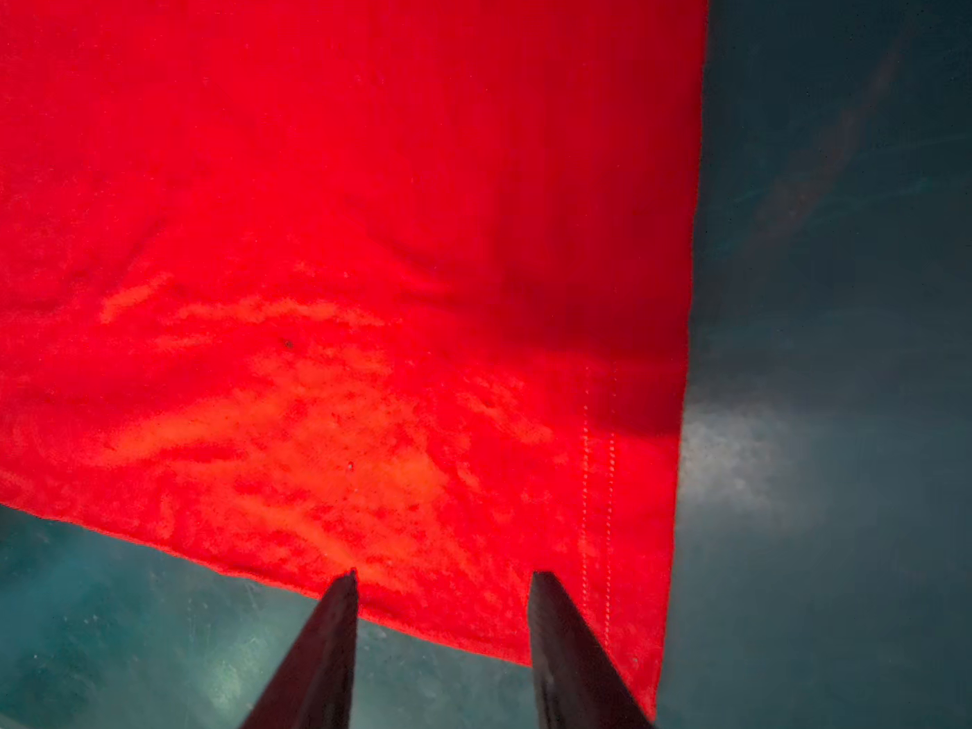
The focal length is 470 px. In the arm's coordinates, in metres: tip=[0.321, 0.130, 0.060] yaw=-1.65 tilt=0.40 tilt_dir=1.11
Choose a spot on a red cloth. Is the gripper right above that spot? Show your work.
Red cloth: at (232, 239)
Going straight down, the gripper lands at: (490, 475)
Gap right in the picture ≈ -0.082 m
Gap up in the picture ≈ 0.063 m
Picture right, in the arm's axes = (cos(yaw), sin(yaw)) = (cos(-1.65), sin(-1.65)) = (-0.079, -0.997)
Picture up, in the arm's axes = (-sin(yaw), cos(yaw)) = (0.997, -0.079)
Move = gap right × picture right + gap up × picture up = -0.082 × (-0.079, -0.997) + 0.063 × (0.997, -0.079) = (0.069, 0.077) m
Goal = tip + move = (0.321, 0.130) + (0.069, 0.077) = (0.390, 0.207) m
Length of the move = √(0.069² + 0.077²) = 0.103 m
Lined up (within 0.02 m)? 0.103 ≥ 0.02, so no
